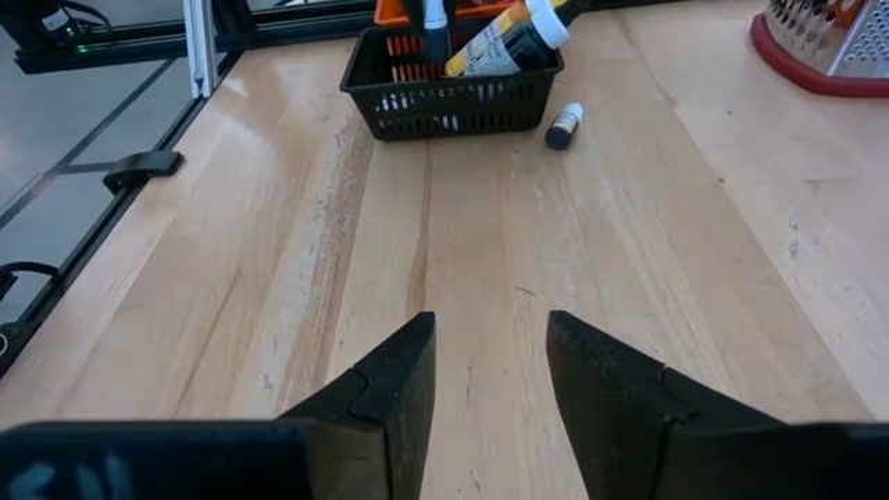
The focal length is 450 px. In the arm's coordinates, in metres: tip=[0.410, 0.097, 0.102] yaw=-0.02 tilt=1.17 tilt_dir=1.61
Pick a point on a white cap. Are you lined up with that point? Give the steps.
White cap: at (550, 28)
Going straight down, the gripper lands at: (507, 487)
Offset right in the image ≈ 0.054 m
Offset up in the image ≈ 0.245 m
Image right, in the arm's axes = (cos(yaw), sin(yaw)) = (cos(-0.02), sin(-0.02)) = (1.000, -0.020)
Image up, in the arm's axes = (-sin(yaw), cos(yaw)) = (0.020, 1.000)
Move = offset right × image right + offset up × image up = 0.054 × (1.000, -0.020) + 0.245 × (0.020, 1.000) = (0.059, 0.244) m
Goal = tip + move = (0.410, 0.097) + (0.059, 0.244) = (0.469, 0.341) m
Distance to move = √(0.059² + 0.244²) = 0.251 m
Lined up (within 0.02 m)? 0.251 ≥ 0.02, so no
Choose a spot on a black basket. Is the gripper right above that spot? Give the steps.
Black basket: at (418, 104)
Going straight down, the gripper lands at: (507, 487)
Offset right in the image ≈ -0.040 m
Offset up in the image ≈ 0.241 m
Image right, in the arm's axes = (cos(yaw), sin(yaw)) = (cos(-0.02), sin(-0.02)) = (1.000, -0.020)
Image up, in the arm's axes = (-sin(yaw), cos(yaw)) = (0.020, 1.000)
Move = offset right × image right + offset up × image up = -0.040 × (1.000, -0.020) + 0.241 × (0.020, 1.000) = (-0.035, 0.242) m
Goal = tip + move = (0.410, 0.097) + (-0.035, 0.242) = (0.375, 0.339) m
Distance to move = √((-0.035)² + 0.242²) = 0.245 m
Lined up (within 0.02 m)? 0.245 ≥ 0.02, so no
